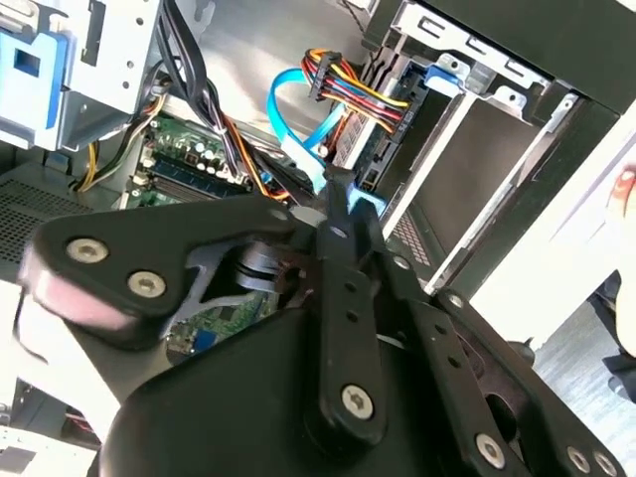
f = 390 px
lens-to-point at column 335, row 219 distance: 12.9 centimetres
true distance the disk at column 380, row 148 to the point at column 359, row 161: 1.9 centimetres
farther from lens, the point at column 359, row 161 or the point at column 558, row 409: The point at column 359, row 161
the disk at column 380, row 148 z-depth: 21.9 centimetres
the point at column 33, row 403 distance to camera: 33.6 centimetres
depth to the point at column 261, row 232: 10.4 centimetres
